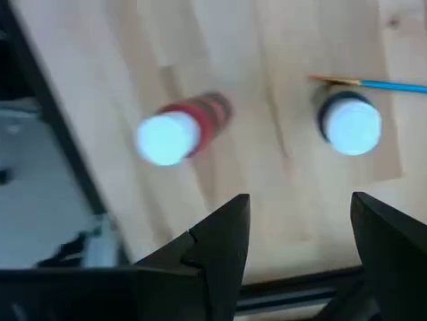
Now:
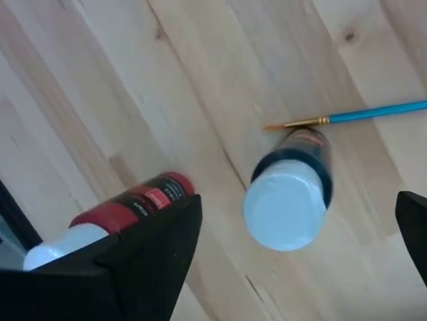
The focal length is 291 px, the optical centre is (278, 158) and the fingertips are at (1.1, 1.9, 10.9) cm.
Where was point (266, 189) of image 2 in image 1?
[347, 113]
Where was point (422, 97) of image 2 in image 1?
out of view
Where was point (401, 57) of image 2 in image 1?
[425, 49]
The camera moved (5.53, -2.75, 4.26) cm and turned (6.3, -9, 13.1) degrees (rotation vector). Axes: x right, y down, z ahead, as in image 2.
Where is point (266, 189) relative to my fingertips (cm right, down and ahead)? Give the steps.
Match in image 1: (347, 113)
Lens distortion: small
With the camera's turn undone = (347, 113) rotated by (-6.3, 9, -13.1) degrees = (387, 124)
Disparity in x = 387 - 266 = 121 px
Pixels from centre = 387 - 278 = 109 px
Depth = (focal length * move right - pixels from centre * move ahead) / disparity = (291 * 5.53 - 109 * 4.26) / 121 = (1609.23 - 464.34) / 121 = 1144.89 / 121 = 9.5 cm
Right of the camera = (x - centre x) * depth / focal length = (266 - 278) * 9.5 / 291 = -0.4 cm
Down from the camera = (y - centre y) * depth / focal length = (189 - 158) * 9.5 / 291 = 1.0 cm
Offset = (right, down, depth) - fingertips = (-0.4, 1.0, 9.5) - (1.1, 1.9, 10.9) = (-1.5, -0.9, -1.4) cm
Is that point where the fingertips would close? maybe
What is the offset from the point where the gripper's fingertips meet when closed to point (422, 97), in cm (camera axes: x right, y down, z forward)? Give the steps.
Match in image 1: out of view, so can't triangulate
Estimated depth ~ 17.0 cm
Right of the camera = (x - centre x) * depth / focal length = (422 - 278) * 17.0 / 291 = 8.4 cm
Down from the camera = (y - centre y) * depth / focal length = (97 - 158) * 17.0 / 291 = -3.6 cm
Offset = (right, down, depth) - fingertips = (8.4, -3.6, 17.0) - (1.1, 1.9, 10.9) = (7.3, -5.5, 6.1) cm
Is that point where the fingertips would close? no
